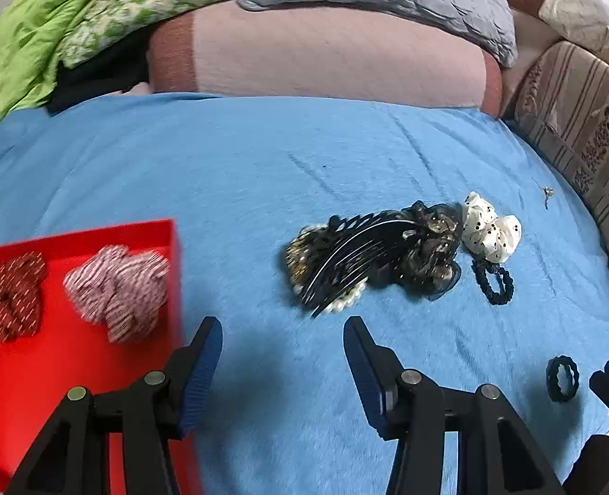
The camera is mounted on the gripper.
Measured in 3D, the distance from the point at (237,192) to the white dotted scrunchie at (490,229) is 26.8 centimeters.
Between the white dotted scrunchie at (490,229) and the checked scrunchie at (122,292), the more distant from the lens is the white dotted scrunchie.
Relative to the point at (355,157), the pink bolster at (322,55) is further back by 7.4 centimeters.
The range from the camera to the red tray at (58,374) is 13.8 centimeters.
